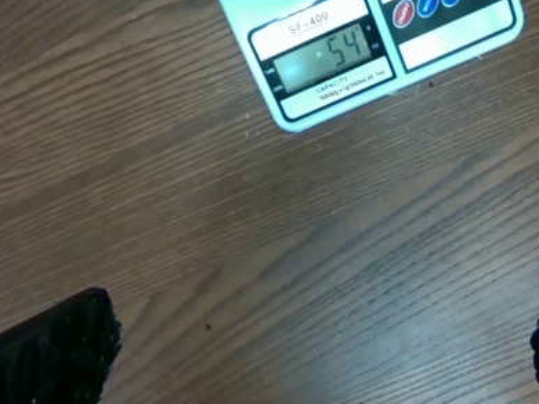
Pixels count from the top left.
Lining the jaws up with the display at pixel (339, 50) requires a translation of 0.1 in to the right and 0.6 in up.
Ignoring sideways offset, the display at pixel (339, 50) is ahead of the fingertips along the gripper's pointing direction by 7.2 in.
